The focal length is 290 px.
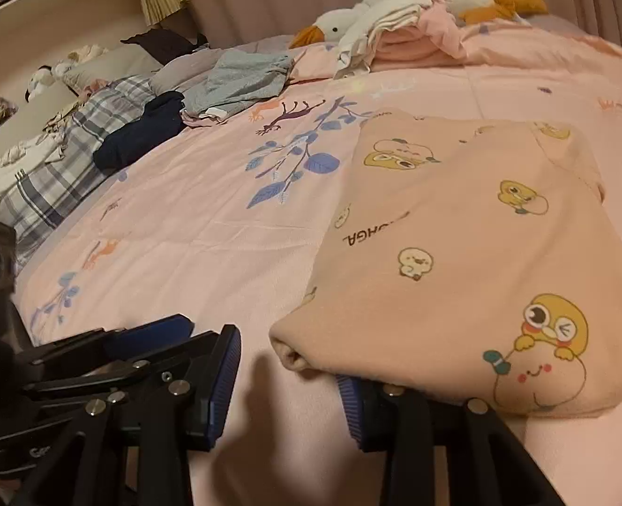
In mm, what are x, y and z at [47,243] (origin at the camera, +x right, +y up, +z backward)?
(-651, 31, -493)

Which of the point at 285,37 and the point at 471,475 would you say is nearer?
the point at 471,475

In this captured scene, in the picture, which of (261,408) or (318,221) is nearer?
(261,408)

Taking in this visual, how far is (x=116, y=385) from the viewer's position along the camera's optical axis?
0.09 m

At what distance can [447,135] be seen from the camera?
0.19 metres

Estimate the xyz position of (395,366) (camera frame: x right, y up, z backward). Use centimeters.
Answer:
(2.6, -3.4, -8.0)

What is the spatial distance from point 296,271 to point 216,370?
9.9cm

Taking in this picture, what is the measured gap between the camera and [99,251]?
31.0 cm

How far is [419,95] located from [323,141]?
171 millimetres

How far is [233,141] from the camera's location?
0.42 meters

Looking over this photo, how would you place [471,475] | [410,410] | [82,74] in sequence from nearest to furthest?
1. [471,475]
2. [410,410]
3. [82,74]

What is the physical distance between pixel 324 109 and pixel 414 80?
0.547 ft

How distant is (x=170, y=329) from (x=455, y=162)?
19.7 cm

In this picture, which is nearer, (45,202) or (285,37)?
(45,202)

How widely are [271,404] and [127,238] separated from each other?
29.0cm

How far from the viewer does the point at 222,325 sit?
163 mm

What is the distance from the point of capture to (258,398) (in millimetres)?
125

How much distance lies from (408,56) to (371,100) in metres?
0.21

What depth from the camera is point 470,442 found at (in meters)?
0.05

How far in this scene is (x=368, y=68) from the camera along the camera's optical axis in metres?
0.50

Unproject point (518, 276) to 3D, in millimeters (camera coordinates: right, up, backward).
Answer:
(75, -8, -84)

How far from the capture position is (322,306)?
4.16 inches

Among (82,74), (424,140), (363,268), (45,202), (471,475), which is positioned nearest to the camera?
(471,475)
